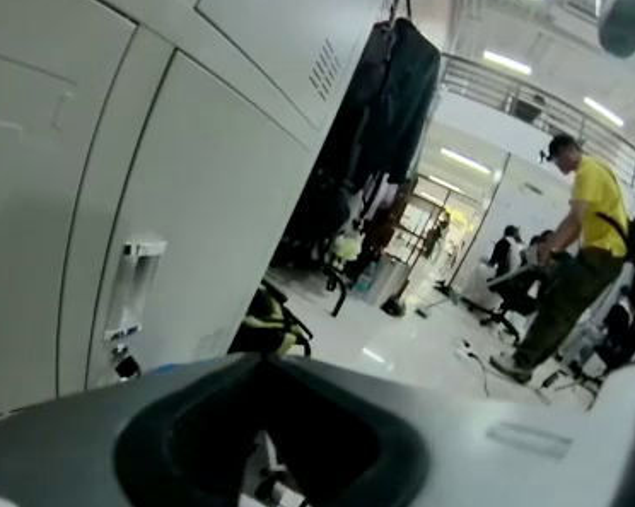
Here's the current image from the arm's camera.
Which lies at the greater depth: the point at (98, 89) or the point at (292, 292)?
point at (292, 292)
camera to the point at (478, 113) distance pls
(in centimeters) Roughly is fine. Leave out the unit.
319
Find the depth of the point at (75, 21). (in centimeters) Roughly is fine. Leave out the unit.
6
